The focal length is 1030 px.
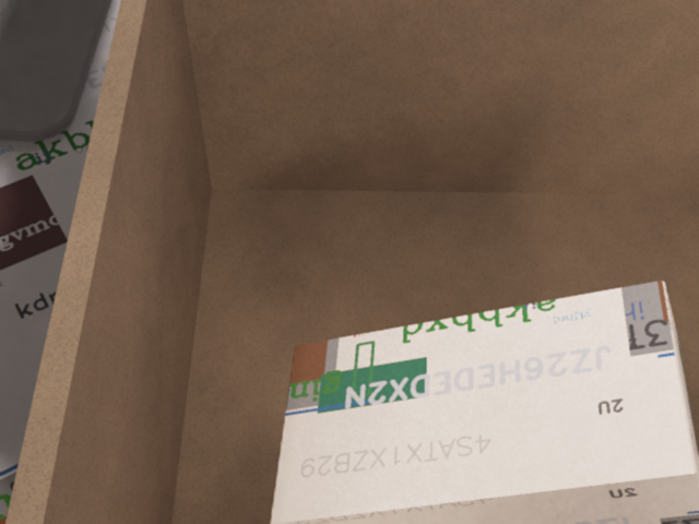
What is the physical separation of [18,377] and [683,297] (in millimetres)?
397

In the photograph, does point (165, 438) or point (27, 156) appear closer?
point (165, 438)

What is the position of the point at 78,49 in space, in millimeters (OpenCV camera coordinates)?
(-195, -153, 744)

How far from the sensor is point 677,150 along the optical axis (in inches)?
25.23

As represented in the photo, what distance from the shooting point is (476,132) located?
63.1 cm

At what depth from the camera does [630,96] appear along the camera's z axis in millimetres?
605

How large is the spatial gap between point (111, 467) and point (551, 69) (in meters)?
0.337

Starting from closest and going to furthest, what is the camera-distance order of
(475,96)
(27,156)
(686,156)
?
(475,96) < (686,156) < (27,156)

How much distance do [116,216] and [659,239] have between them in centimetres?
38.0

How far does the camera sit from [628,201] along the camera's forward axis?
0.672 m

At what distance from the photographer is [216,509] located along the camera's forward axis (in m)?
0.544

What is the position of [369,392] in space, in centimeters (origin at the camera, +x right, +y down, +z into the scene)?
(0.8, 5.4, 42.5)

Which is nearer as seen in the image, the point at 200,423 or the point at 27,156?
the point at 200,423

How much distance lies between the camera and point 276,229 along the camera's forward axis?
0.656m

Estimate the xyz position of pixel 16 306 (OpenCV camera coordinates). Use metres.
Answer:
(-0.201, 0.027, 0.624)

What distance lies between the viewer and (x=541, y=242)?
651 mm

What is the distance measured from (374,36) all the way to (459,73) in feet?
0.184

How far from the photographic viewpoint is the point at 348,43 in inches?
22.62

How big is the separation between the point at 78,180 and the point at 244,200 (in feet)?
0.370

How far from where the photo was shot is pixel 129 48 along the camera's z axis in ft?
1.435

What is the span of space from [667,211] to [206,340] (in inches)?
12.03

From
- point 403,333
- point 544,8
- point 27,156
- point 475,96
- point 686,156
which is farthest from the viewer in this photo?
point 27,156
